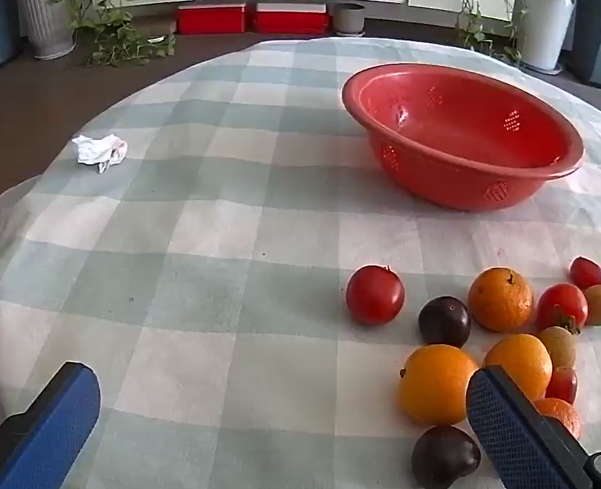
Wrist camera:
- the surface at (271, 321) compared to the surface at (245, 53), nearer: surface at (271, 321)
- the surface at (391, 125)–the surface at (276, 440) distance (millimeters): 289
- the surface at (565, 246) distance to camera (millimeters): 292
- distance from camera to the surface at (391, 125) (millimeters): 383
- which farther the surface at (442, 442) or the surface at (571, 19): surface at (571, 19)
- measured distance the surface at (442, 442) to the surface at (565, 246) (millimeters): 201
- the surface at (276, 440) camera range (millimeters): 189
